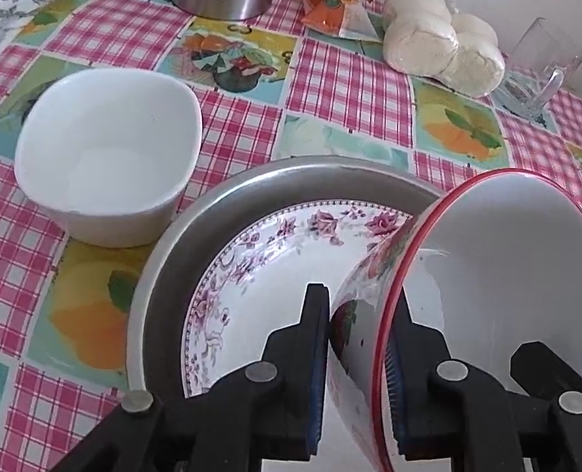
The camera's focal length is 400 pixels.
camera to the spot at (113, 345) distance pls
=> 208 millimeters
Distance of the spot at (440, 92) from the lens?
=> 404 millimeters
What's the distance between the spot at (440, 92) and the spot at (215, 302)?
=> 351 millimeters
